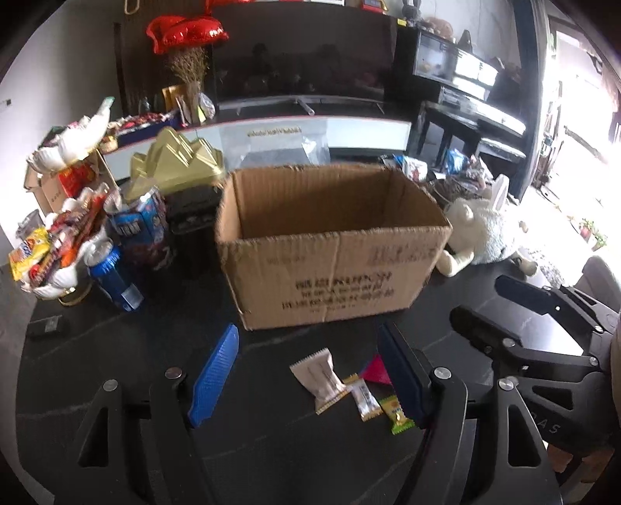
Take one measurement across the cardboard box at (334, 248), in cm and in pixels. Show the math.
Physical size ~ 20.1 cm
Edges: (327, 166), (341, 319)
Size in the image = sqrt((341 - 327)**2 + (319 - 166)**2) = 154 px
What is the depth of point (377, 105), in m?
1.378
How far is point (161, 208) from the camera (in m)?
0.309
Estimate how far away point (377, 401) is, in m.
0.237
